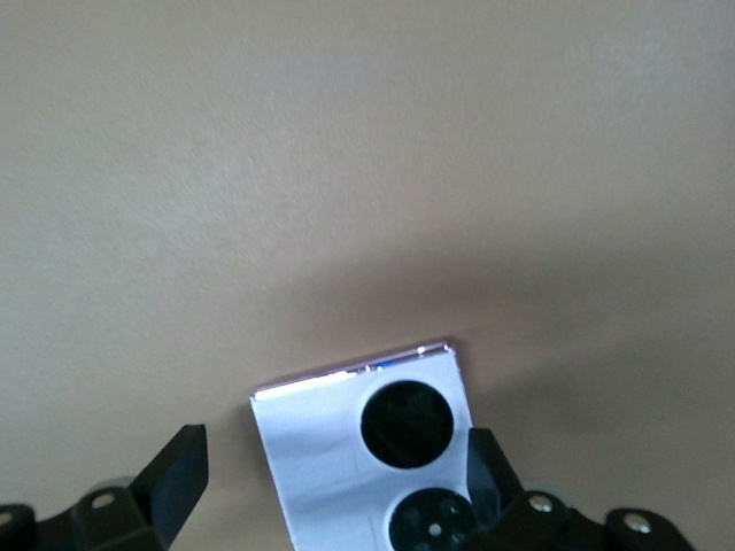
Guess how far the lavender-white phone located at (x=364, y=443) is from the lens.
15.9cm.

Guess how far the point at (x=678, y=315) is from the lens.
16.5cm.

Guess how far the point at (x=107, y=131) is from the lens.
16.5cm.

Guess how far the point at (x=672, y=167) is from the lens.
16.2cm.

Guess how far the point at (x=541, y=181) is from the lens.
16.3cm.

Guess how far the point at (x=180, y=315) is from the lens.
16.9cm.

